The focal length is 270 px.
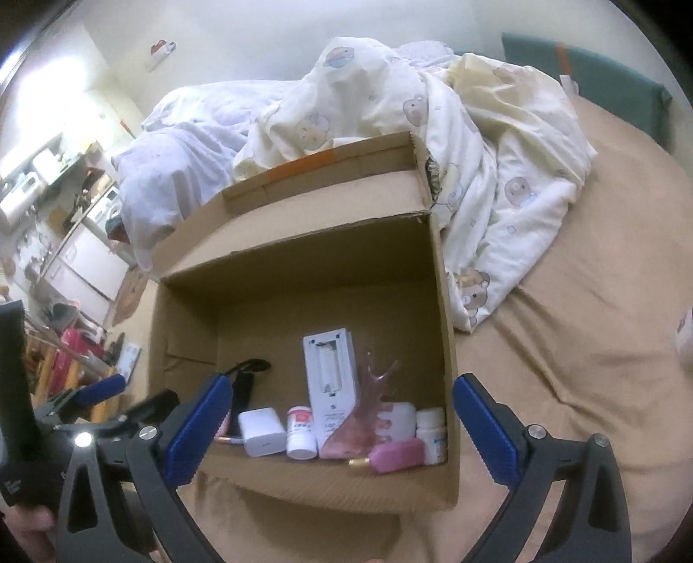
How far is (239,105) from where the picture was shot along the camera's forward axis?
63.0 centimetres

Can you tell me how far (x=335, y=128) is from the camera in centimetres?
32.7

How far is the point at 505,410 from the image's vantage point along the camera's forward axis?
7.4cm

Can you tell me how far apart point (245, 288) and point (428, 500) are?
256mm

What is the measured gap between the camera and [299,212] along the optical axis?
243 millimetres

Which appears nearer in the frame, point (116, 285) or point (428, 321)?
point (428, 321)

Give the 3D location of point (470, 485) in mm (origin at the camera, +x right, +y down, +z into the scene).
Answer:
(104, 154, 165)

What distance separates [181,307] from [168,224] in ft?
0.961

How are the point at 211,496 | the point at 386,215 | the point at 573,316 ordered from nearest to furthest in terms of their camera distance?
1. the point at 386,215
2. the point at 573,316
3. the point at 211,496

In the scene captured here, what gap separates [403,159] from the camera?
0.940 ft

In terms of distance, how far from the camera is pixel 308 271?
0.241 m

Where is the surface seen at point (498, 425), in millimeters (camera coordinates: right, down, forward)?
(49, 40, 69)

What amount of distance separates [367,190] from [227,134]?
1.911 feet

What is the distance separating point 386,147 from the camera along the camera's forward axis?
0.933ft

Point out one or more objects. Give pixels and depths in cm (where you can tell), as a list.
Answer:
- tan sheet (562, 347): 18.8 cm
- cardboard box (438, 303)
- rumpled quilt (497, 174): 27.7 cm

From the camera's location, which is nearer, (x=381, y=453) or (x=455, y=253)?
(x=381, y=453)

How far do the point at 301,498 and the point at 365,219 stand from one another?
189 mm

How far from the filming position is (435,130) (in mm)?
253
